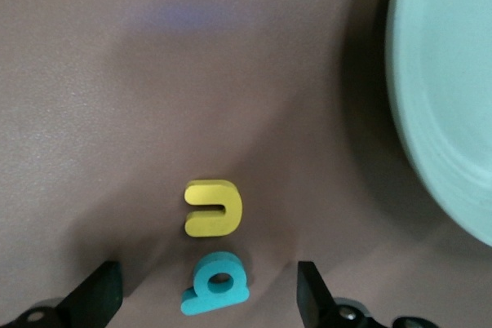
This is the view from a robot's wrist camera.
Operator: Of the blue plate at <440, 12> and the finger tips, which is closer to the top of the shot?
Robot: The blue plate at <440, 12> is closer to the top edge than the finger tips.
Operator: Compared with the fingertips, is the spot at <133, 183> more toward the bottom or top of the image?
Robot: The spot at <133, 183> is closer to the top edge than the fingertips.
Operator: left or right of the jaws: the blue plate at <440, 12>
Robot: The blue plate at <440, 12>? right.
